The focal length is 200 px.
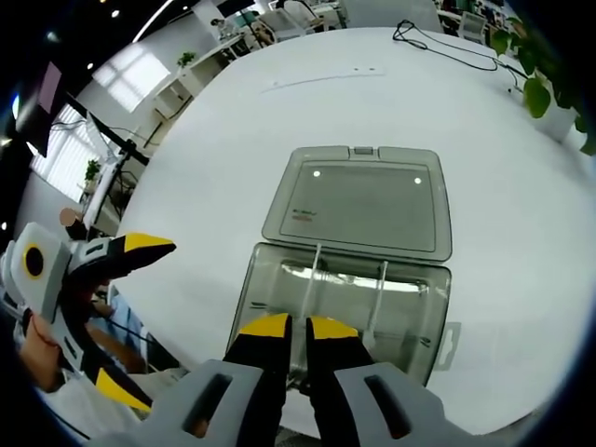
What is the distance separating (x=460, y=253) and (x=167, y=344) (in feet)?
1.310

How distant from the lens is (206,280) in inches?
9.13

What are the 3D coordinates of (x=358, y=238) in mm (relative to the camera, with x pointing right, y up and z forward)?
(49, -9, 154)

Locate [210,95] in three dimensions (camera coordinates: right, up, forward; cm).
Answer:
(-32.1, 48.7, 55.1)

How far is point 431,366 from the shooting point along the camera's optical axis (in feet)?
0.274

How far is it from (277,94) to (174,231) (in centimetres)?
34.7

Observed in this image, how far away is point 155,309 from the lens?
0.251m

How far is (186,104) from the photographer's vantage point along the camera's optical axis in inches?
125.80

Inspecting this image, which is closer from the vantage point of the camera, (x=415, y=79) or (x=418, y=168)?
(x=418, y=168)

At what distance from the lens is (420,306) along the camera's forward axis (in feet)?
0.450

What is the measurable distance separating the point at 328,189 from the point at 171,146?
1.809 feet

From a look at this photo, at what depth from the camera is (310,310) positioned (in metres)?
0.172

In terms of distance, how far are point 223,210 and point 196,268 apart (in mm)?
92

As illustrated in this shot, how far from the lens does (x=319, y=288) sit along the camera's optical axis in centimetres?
17.8

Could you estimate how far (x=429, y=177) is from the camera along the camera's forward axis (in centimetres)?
15.4

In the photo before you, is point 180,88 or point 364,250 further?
point 180,88

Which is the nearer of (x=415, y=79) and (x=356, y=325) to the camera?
(x=356, y=325)

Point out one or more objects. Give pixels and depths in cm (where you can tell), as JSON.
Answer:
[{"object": "tray", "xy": [247, 296], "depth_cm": 15.6}, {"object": "long clear divider", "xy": [307, 280]}]
